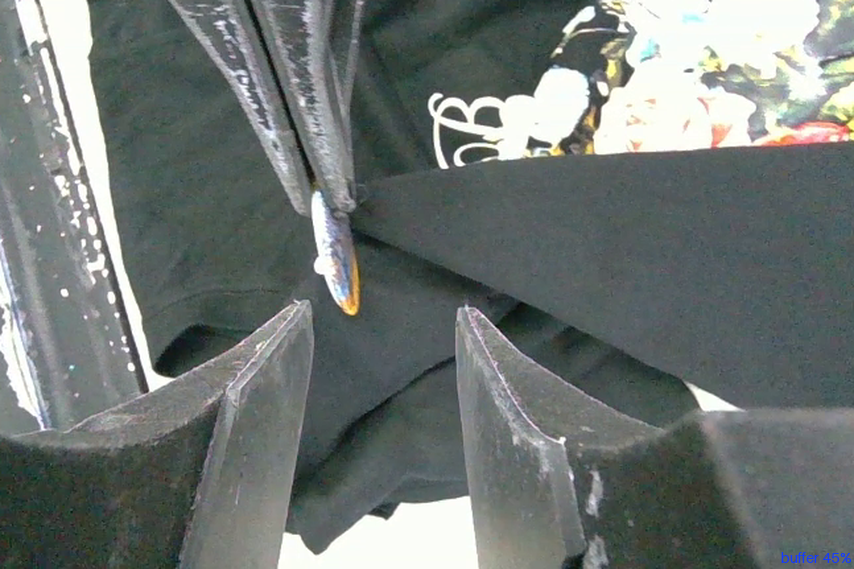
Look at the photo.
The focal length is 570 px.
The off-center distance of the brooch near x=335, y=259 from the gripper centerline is 1.2 cm to the left.
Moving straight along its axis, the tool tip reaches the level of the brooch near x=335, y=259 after 1.2 cm.
